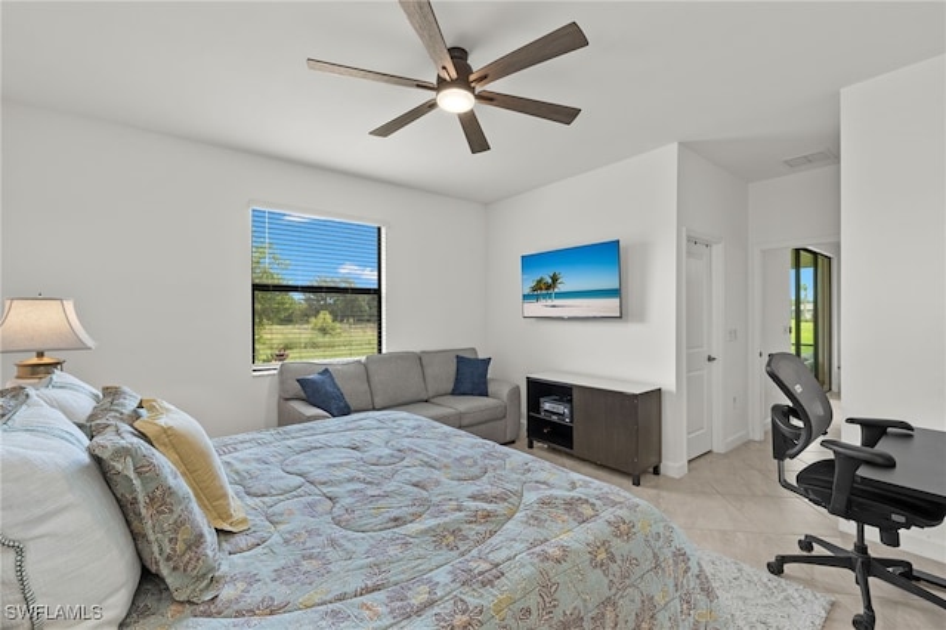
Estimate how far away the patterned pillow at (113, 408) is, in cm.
148.3
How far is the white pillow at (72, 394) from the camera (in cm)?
152.3
